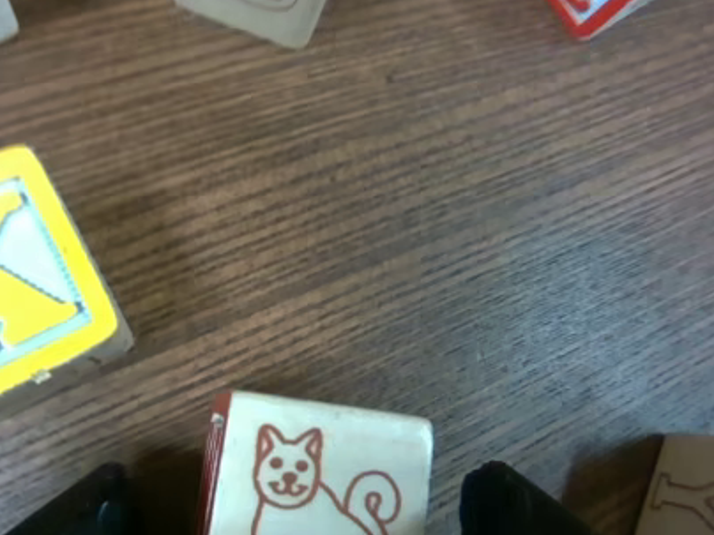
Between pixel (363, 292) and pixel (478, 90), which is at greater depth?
Pixel (478, 90).
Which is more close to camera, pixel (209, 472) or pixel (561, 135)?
Pixel (209, 472).
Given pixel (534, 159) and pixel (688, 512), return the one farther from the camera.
Pixel (534, 159).
